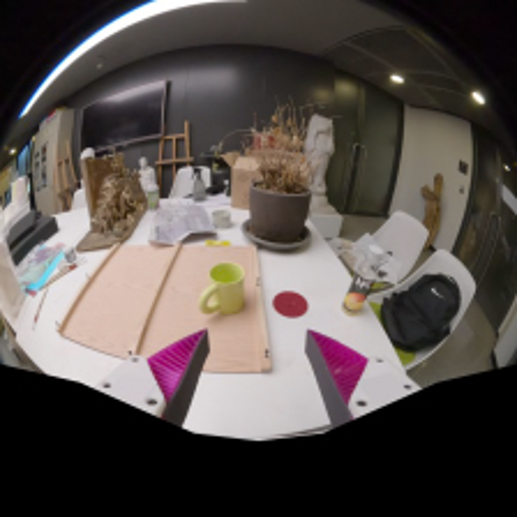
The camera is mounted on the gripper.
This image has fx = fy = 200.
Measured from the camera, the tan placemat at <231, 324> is 42.7 centimetres away.
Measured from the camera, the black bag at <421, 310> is 63.5 centimetres away.
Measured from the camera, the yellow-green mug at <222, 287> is 40.0 centimetres away.
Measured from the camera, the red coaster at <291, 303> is 49.4 centimetres away.
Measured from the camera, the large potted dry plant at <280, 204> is 62.7 centimetres away.
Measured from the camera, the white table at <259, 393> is 29.7 centimetres away.
